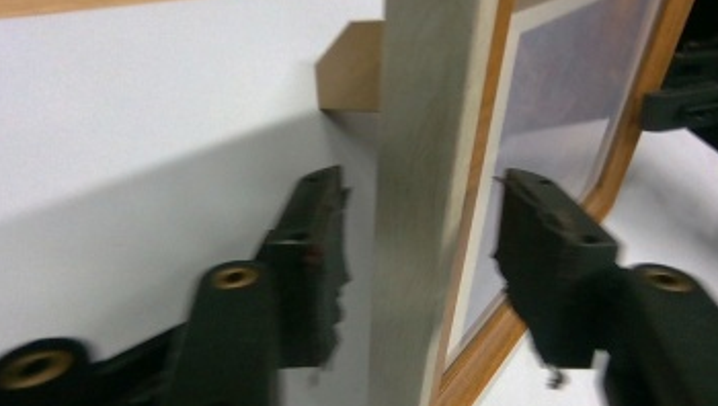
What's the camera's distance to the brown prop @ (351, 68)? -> Around 27.2cm.
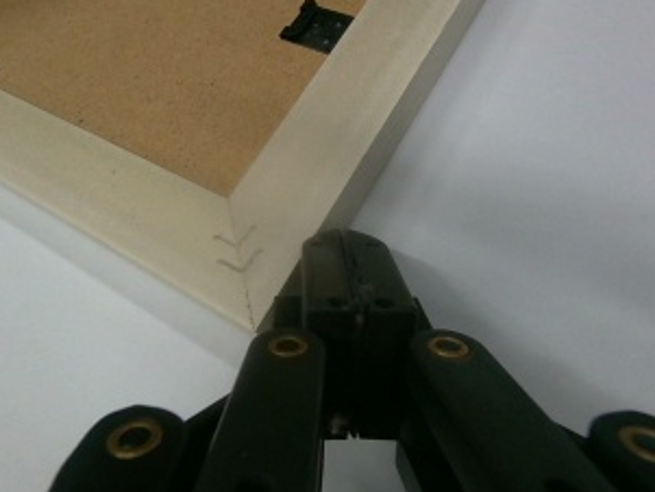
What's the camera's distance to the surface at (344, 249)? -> Around 9.3cm.
